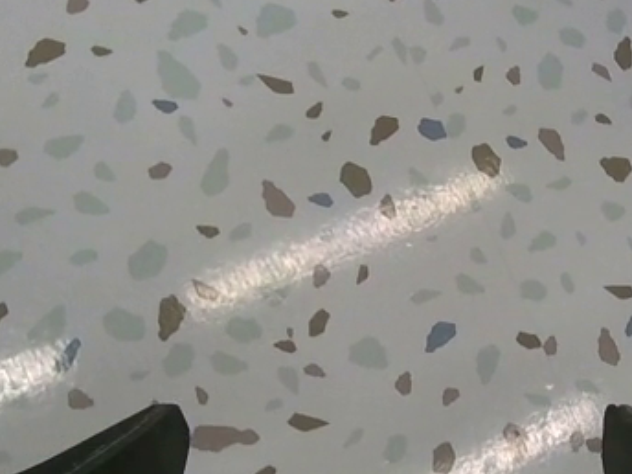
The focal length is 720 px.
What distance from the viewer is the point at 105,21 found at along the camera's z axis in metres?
0.364

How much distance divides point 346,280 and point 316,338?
0.105ft

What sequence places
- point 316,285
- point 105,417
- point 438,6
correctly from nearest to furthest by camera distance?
point 105,417, point 316,285, point 438,6

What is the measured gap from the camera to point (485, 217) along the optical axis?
36.8 cm

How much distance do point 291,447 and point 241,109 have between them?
16.4 cm

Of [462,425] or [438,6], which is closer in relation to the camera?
[462,425]

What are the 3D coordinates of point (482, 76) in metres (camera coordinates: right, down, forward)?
(0.089, -0.086, 0.383)

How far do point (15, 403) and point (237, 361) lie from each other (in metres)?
0.094

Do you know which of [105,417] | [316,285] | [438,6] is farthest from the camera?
[438,6]

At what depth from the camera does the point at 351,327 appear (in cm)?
34.8

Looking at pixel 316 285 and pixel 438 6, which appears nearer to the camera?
pixel 316 285

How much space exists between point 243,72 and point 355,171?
72 millimetres

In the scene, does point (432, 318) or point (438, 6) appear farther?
point (438, 6)

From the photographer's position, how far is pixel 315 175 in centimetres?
36.1

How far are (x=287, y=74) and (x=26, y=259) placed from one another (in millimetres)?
148

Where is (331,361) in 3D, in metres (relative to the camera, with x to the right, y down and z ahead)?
(0.008, 0.060, 0.343)

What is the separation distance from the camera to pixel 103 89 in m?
0.357

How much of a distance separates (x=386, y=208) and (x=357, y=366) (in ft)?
0.264

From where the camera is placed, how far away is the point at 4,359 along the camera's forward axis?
32.8cm

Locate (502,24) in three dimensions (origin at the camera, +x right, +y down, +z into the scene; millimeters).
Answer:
(102, -116, 391)

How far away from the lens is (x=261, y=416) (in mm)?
335

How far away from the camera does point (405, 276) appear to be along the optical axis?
14.02 inches

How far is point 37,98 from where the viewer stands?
353mm
